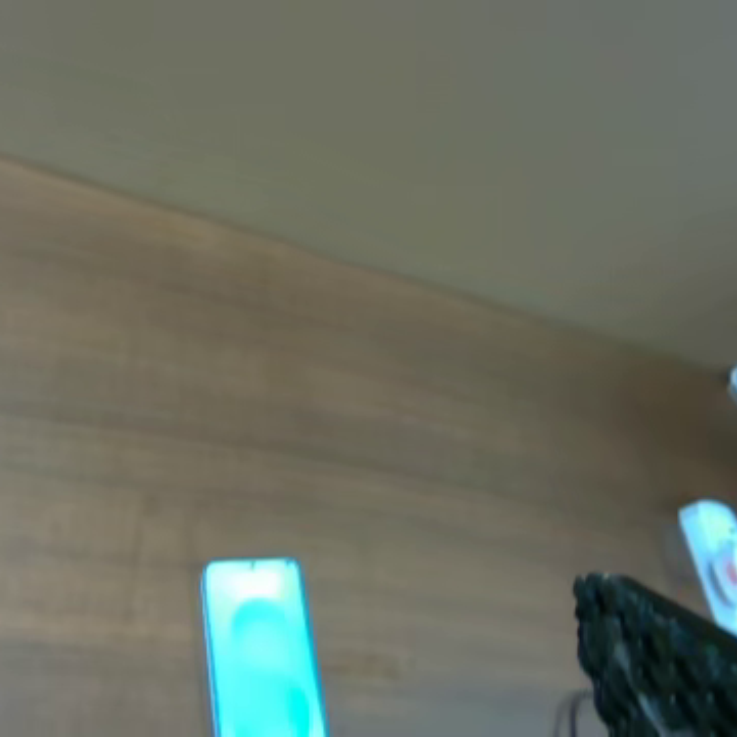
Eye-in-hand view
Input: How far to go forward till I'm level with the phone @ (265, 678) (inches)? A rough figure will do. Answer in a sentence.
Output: Ignoring sideways offset, the phone @ (265, 678) is ahead of the fingertips along the gripper's axis by 8 in.
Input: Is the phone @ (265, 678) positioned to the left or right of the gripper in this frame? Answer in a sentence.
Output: Relative to my fingers, the phone @ (265, 678) is on my left.
